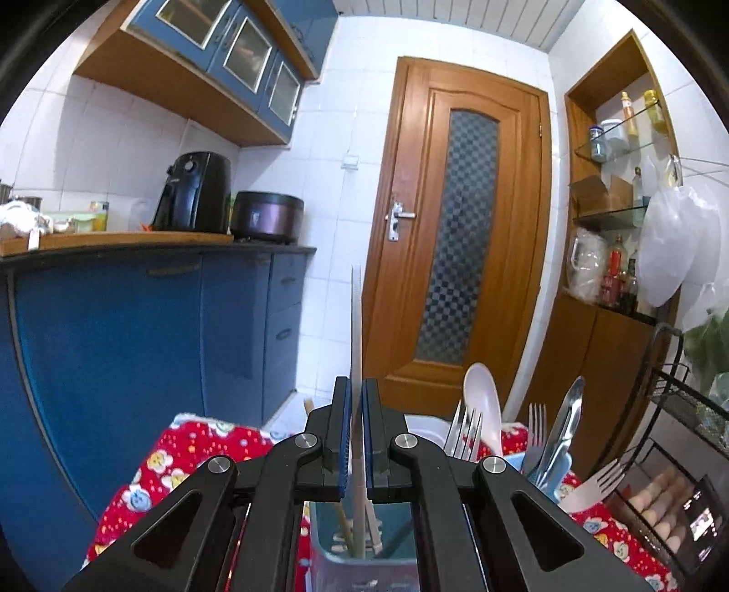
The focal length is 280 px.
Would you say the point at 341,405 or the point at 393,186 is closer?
the point at 341,405

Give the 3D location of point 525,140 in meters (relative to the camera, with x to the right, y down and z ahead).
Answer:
(0.850, -0.875, 1.053)

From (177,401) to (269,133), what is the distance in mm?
1175

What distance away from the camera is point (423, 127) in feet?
3.677

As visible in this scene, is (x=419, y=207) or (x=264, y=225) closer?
(x=264, y=225)

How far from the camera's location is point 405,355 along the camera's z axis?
135.7 cm

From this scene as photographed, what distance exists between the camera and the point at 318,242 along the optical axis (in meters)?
1.334

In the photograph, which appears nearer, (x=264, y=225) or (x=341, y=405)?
(x=341, y=405)

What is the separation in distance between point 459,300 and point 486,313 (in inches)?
6.06

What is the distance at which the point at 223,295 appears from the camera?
2.302ft

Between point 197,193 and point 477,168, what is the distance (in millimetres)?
1189

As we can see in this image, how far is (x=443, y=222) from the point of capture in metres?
1.213

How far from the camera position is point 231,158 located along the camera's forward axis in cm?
123.1

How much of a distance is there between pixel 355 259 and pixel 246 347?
2.217ft

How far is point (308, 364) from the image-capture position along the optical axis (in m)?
1.472

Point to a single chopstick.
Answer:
(358, 346)

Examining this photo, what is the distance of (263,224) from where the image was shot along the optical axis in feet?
3.388

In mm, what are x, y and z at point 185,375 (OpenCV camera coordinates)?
(-423, 154, 582)
